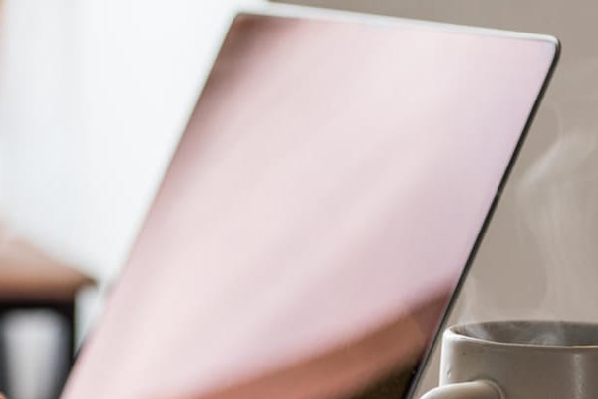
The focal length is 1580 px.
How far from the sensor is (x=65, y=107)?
2211mm

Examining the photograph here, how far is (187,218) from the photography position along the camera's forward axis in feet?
2.99

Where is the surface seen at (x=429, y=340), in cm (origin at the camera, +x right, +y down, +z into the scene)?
(6, 6, 68)

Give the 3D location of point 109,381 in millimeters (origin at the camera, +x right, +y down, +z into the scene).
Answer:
(-107, 103, 896)

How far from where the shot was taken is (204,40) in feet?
4.82

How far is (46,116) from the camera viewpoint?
2224mm

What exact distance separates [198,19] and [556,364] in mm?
963

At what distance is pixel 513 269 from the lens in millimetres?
783

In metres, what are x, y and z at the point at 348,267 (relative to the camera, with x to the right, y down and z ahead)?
(0.02, 0.03, 0.77)

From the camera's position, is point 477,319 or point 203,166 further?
point 203,166

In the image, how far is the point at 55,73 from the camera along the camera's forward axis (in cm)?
222

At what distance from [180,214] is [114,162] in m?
1.01

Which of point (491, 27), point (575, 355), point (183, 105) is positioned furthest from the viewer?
point (183, 105)

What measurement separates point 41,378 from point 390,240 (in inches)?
62.0

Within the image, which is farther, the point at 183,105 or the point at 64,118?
the point at 64,118

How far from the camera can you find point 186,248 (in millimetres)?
899

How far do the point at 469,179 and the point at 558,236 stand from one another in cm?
5

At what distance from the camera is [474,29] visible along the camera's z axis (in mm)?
746

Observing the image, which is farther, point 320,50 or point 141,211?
point 141,211

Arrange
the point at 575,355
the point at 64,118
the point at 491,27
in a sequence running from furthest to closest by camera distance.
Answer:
the point at 64,118 > the point at 491,27 > the point at 575,355

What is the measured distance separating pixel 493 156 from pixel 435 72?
0.27 ft

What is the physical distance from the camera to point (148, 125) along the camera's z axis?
67.8 inches

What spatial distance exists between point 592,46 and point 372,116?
0.22 meters
